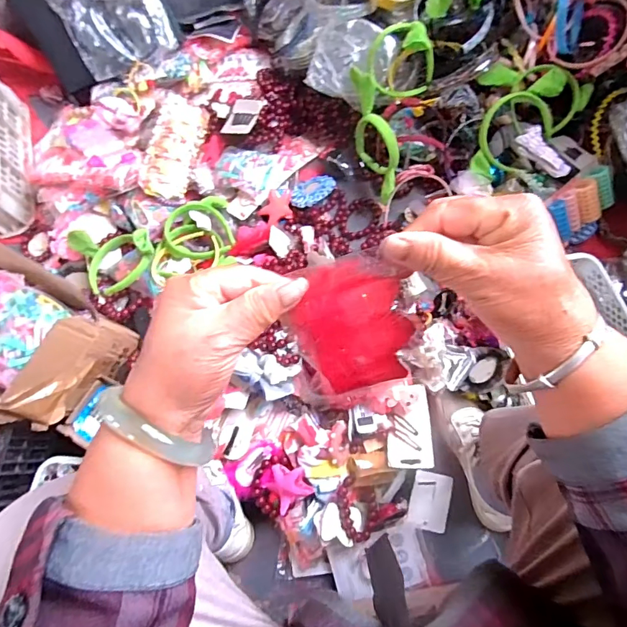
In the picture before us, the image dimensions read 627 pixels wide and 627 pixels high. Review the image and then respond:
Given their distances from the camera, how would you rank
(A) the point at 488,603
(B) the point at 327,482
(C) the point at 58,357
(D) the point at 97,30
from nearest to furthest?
(A) the point at 488,603 < (C) the point at 58,357 < (B) the point at 327,482 < (D) the point at 97,30

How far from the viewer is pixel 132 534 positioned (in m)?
0.239

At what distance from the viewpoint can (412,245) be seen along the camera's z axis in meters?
0.233

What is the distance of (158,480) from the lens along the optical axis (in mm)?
247

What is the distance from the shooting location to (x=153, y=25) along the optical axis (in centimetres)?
89.4

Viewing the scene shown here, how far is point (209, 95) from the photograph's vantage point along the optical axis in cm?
96.2

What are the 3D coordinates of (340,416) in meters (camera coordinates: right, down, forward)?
(0.044, 0.165, 0.710)

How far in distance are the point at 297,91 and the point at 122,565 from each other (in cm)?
90.6

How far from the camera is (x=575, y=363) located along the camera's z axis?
226 millimetres

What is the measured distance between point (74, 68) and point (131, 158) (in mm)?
310

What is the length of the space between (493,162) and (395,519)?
629 millimetres

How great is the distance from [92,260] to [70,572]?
2.375 ft

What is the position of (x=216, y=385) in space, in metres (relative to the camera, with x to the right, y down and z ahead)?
(-0.053, 0.040, 0.245)

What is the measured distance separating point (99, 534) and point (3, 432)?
48.8 cm

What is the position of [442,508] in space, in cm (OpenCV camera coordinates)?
(20.9, 31.5, 71.5)

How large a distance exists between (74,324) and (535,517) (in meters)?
0.583

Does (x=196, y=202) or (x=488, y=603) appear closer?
(x=488, y=603)

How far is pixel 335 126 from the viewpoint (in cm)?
90.8

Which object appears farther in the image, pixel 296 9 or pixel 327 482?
pixel 296 9

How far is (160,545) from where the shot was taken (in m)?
0.247

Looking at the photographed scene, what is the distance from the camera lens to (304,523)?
0.672 metres

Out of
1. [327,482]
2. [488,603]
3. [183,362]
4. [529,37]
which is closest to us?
[183,362]

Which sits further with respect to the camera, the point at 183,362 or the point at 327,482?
the point at 327,482
